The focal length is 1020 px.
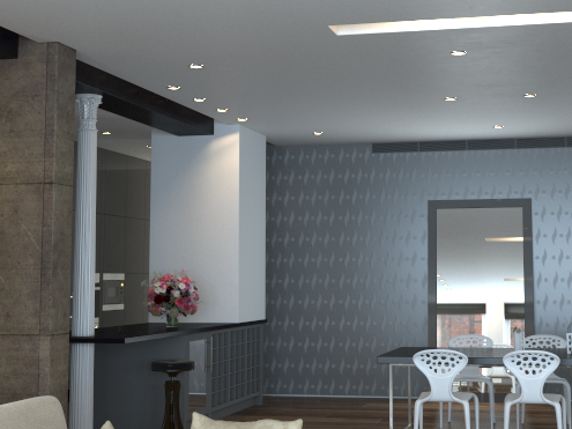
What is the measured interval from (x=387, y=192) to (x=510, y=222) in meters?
1.49

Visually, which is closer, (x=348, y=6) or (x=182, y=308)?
(x=348, y=6)

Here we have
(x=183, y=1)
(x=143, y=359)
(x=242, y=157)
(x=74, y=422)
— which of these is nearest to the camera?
(x=183, y=1)

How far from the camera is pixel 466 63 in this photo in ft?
25.0

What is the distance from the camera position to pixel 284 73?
808cm

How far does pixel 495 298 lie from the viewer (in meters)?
11.6

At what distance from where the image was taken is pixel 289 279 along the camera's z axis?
12.4 metres

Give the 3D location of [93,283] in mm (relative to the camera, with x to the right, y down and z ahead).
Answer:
(-1550, 555, 8443)

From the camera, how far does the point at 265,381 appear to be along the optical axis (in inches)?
489

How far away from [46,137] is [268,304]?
19.1 ft

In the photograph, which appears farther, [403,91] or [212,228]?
[212,228]

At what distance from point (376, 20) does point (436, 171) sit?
19.0 ft

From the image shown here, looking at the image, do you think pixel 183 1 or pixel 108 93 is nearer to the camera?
pixel 183 1

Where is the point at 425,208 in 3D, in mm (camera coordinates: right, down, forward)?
(1648, -68, 11996)

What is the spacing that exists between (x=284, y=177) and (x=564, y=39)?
602 centimetres

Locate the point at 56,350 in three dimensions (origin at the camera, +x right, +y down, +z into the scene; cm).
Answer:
(-153, 90, 701)

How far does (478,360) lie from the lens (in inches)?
331

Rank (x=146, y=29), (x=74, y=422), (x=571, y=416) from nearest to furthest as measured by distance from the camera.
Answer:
(x=146, y=29) < (x=74, y=422) < (x=571, y=416)

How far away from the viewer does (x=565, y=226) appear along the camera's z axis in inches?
454

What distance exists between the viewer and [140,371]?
9454 mm

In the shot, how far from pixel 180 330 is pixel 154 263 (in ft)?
5.96

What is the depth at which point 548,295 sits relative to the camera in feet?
37.9

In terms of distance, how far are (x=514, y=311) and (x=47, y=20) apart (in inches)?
271
